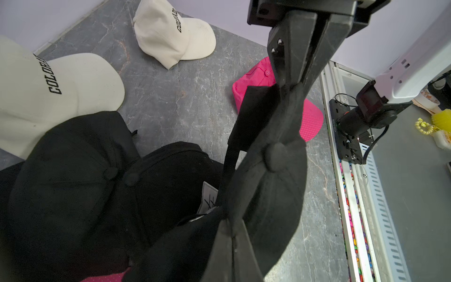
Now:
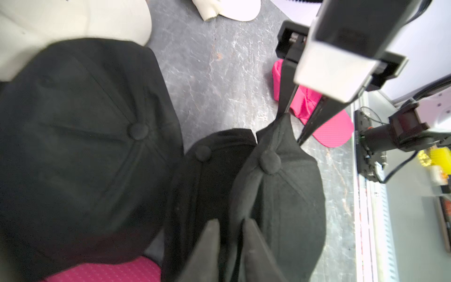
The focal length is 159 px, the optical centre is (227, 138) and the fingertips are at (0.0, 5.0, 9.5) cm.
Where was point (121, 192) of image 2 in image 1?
[97, 218]
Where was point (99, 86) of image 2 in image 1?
[80, 149]
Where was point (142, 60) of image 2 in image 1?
[108, 122]
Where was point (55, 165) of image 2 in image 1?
[51, 208]
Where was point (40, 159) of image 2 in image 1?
[41, 206]
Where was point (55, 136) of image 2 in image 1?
[51, 190]
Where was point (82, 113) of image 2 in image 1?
[69, 171]
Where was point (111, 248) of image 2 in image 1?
[95, 258]
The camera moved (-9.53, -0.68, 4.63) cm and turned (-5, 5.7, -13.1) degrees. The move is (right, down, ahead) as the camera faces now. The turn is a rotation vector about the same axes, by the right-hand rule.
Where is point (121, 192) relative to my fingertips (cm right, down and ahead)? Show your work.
Same point in image 1: (97, 218)
Lens distortion: small
With the camera's turn undone = (97, 218) rotated by (5, -5.7, 13.1) degrees = (59, 173)
Shift in x = 59 - 121 = -62 px
Pixels from centre = 59 - 227 = -168 px
Depth = (focal length * move right - pixels from centre * move ahead) / shift = (159 * (-9.53) - (-168) * 4.63) / (-62) = (-1515.27 - (-777.84)) / (-62) = -737.43 / (-62) = 11.9 cm
Right of the camera: about -7.9 cm
Down from the camera: about 3.8 cm
From the fingertips = (right, down, depth) - fingertips = (-7.9, 3.8, 11.9) - (0.0, 5.0, 9.5) = (-7.9, -1.2, 2.4) cm
If I closed now, would that point be between the fingertips? no
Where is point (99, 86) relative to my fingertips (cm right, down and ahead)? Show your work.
Same point in image 1: (80, 149)
Lens distortion: small
With the camera's turn undone = (80, 149) rotated by (5, -5.7, 13.1) degrees = (50, 96)
Shift in x = 50 - 99 = -49 px
Pixels from centre = 50 - 227 = -177 px
Depth = (focal length * move right - pixels from centre * move ahead) / shift = (159 * (-9.53) - (-177) * 4.63) / (-49) = (-1515.27 - (-819.51)) / (-49) = -695.76 / (-49) = 14.2 cm
Right of the camera: about -11.5 cm
Down from the camera: about -4.5 cm
From the fingertips = (right, down, depth) - fingertips = (-11.5, -4.5, 14.2) - (0.0, 5.0, 9.5) = (-11.5, -9.5, 4.7) cm
If I closed now, would that point be between the fingertips? no
